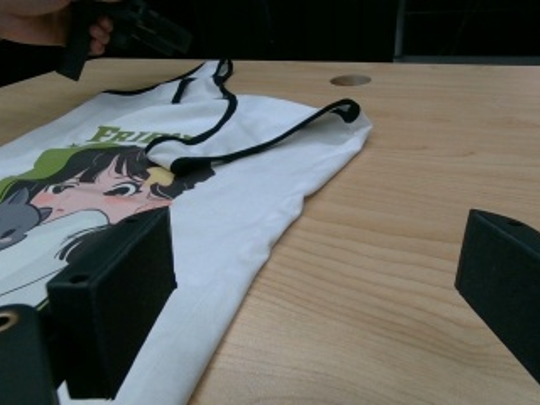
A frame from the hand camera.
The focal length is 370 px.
Prompt: camera distance: the point at 319,257 less than the point at 336,309? Return JSON.
Response: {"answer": false}

Prompt: If I drew a straight line from the point at 250,213 to the point at 139,259, how long would it be? Measure in m. Return JSON.
Response: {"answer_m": 0.144}

Prompt: the depth at the point at 144,314? Measure in m. Return JSON.
Response: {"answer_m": 0.083}

Prompt: Does the point at 375,333 lie farther from the camera than the point at 139,259? Return JSON.
Response: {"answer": true}

Prompt: Farther one, the point at 73,46 or the point at 250,213? Return JSON.
Response: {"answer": "point at 73,46"}

Prompt: Please compute the straight-line distance between the point at 144,314 and the point at 73,46. Measure in m. Return JSON.
Response: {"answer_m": 0.428}

Prompt: What is the distance between the point at 375,333 and the point at 319,257, measured point to point? Measure in m. Return JSON.
Response: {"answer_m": 0.052}

